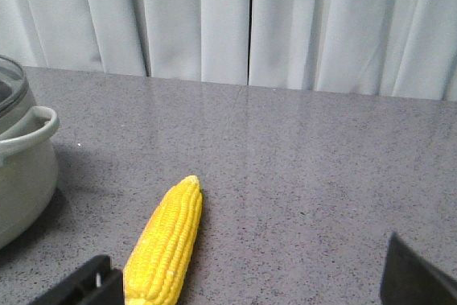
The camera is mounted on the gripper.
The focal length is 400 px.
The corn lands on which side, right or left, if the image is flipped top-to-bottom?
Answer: left
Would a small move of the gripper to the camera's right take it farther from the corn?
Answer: yes
